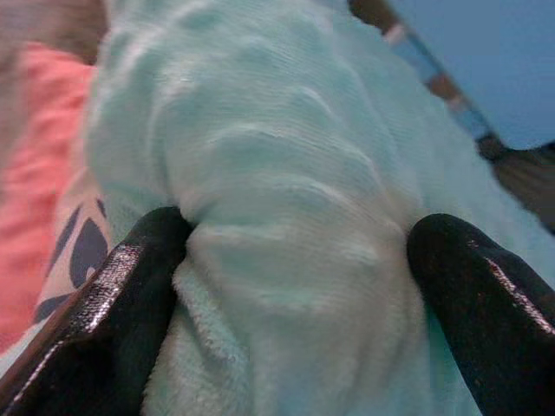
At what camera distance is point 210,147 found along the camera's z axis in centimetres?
8.8

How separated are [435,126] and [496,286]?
0.281 ft

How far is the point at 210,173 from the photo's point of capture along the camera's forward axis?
0.285 ft

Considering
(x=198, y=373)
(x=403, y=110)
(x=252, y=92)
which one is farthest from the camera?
(x=403, y=110)

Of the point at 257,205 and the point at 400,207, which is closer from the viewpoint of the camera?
the point at 257,205

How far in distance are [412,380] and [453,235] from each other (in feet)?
0.114

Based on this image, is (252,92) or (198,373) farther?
(252,92)

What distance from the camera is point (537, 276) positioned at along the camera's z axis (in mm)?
67

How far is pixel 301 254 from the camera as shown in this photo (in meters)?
0.075

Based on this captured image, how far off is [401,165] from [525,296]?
55mm

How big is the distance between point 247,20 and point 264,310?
85mm

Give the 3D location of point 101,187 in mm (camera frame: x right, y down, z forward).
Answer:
(-57, -7, 112)

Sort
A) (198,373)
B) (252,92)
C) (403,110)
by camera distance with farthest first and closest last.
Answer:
1. (403,110)
2. (252,92)
3. (198,373)

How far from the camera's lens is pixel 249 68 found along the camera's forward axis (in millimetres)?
98

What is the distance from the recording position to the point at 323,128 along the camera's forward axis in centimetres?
9.2

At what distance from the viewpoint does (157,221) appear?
85 millimetres

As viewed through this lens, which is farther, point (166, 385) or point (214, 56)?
point (214, 56)

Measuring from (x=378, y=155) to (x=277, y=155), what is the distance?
3.4cm

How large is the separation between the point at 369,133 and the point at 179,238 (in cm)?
6.2

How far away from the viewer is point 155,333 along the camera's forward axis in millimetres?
72

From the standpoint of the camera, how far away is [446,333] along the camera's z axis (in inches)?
3.17

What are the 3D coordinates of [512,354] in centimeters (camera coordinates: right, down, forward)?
(4.1, 2.6, 6.3)

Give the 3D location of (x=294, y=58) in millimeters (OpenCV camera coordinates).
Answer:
(4, -44, 103)
